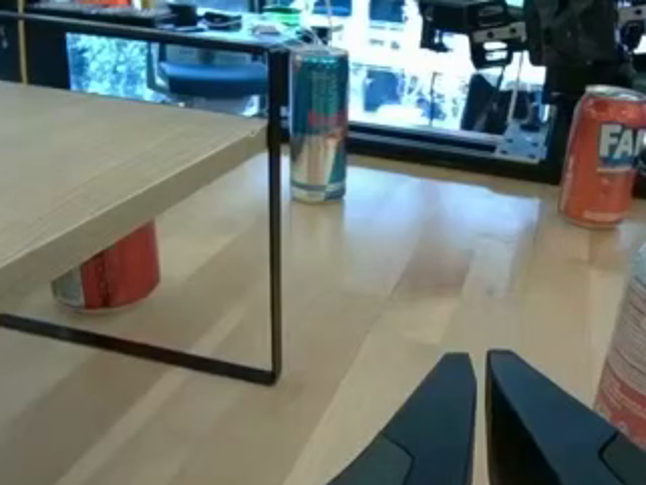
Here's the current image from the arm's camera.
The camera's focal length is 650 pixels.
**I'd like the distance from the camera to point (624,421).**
Point (624,421) sits about 28.2cm away.

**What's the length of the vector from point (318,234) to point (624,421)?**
Best guess: 31.9cm.

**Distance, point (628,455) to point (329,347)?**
That's roughly 33.9cm.

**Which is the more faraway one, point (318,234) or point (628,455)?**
Point (318,234), I'd say.

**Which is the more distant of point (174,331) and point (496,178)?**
Point (496,178) sits farther back.

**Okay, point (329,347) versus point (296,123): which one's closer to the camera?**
Point (329,347) sits closer.

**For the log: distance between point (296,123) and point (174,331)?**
Just about 25.0cm.

